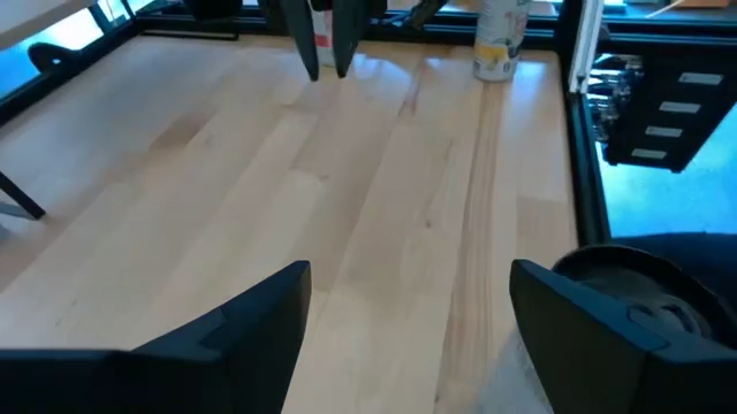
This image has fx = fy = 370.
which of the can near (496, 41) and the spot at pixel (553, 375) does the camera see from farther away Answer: the can near (496, 41)
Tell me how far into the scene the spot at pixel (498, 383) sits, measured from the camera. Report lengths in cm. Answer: about 25.0 centimetres
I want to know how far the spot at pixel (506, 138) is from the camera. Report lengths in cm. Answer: about 41.4 centimetres
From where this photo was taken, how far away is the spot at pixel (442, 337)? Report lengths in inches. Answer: about 10.8 inches
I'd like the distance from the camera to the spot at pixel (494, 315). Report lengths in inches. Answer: about 11.1 inches
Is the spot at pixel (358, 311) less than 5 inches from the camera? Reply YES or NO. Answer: NO
